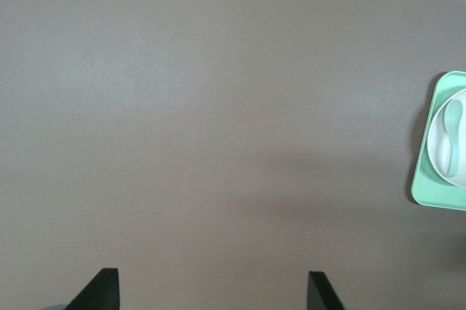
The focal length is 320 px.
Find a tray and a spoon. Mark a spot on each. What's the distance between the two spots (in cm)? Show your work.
Tray: pixel (430, 190), depth ≈ 64.3 cm
Spoon: pixel (454, 109), depth ≈ 61.3 cm
Difference in the image plane ≈ 16.1 cm
Depth difference = 64.3 − 61.3 = 3.0 cm
Total distance = √(difference in the image plane² + depth difference²) = √(16.1² + 3.0²) = 16.4 cm
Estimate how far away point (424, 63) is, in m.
0.61
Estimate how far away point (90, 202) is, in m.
0.62
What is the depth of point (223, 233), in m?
0.64
